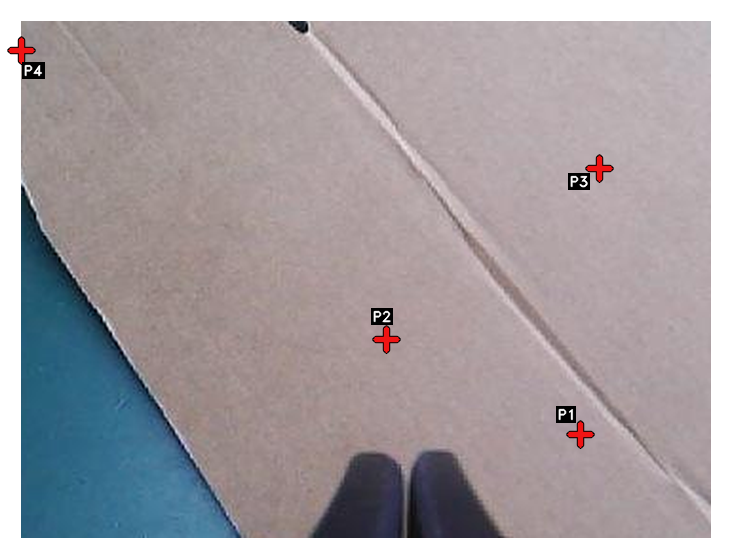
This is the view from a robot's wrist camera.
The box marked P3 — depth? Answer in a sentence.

The depth is 10.6 in.

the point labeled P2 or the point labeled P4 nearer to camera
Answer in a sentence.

That would be the point labeled P2.

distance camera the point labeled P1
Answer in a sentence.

The point labeled P1 sits about 9.7 in away.

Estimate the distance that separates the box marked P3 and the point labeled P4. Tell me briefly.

About 7.3 in, straight-line.

